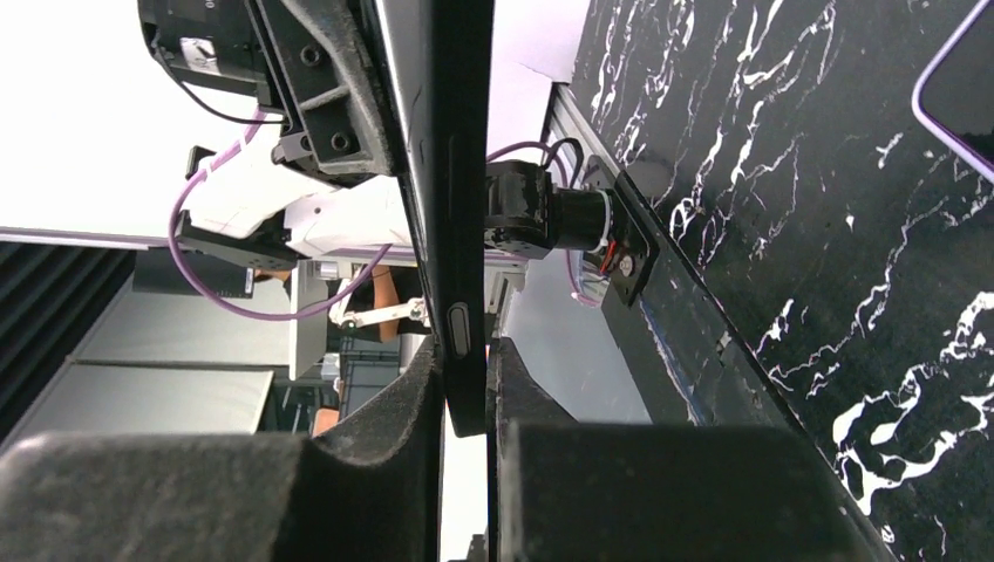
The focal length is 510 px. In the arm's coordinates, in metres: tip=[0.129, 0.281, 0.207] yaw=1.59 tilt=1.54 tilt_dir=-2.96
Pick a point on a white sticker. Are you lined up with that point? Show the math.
White sticker: at (198, 47)
Spot straight below the gripper: (992, 382)
Gap right in the picture ≈ -0.038 m
Gap up in the picture ≈ 0.163 m
Picture right, in the arm's axes = (cos(yaw), sin(yaw)) = (cos(1.59), sin(1.59)) = (-0.019, 1.000)
Picture up, in the arm's axes = (-sin(yaw), cos(yaw)) = (-1.000, -0.019)
Move = gap right × picture right + gap up × picture up = -0.038 × (-0.019, 1.000) + 0.163 × (-1.000, -0.019) = (-0.162, -0.041) m
Goal = tip + move = (0.129, 0.281) + (-0.162, -0.041) = (-0.033, 0.240) m
Distance to move = √((-0.162)² + (-0.041)²) = 0.167 m
Lined up (within 0.02 m)? 0.167 ≥ 0.02, so no
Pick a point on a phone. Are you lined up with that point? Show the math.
Phone: at (954, 88)
Spot straight below the gripper: (992, 382)
Gap right in the picture ≈ 0.044 m (as if seen from straight overhead; perspective puts the point's pixel left of the landing spot)
Gap up in the picture ≈ 0.104 m
Picture right, in the arm's axes = (cos(yaw), sin(yaw)) = (cos(1.59), sin(1.59)) = (-0.019, 1.000)
Picture up, in the arm's axes = (-sin(yaw), cos(yaw)) = (-1.000, -0.019)
Move = gap right × picture right + gap up × picture up = 0.044 × (-0.019, 1.000) + 0.104 × (-1.000, -0.019) = (-0.105, 0.042) m
Goal = tip + move = (0.129, 0.281) + (-0.105, 0.042) = (0.024, 0.323) m
Distance to move = √((-0.105)² + 0.042²) = 0.113 m
Lined up (within 0.02 m)? 0.113 ≥ 0.02, so no
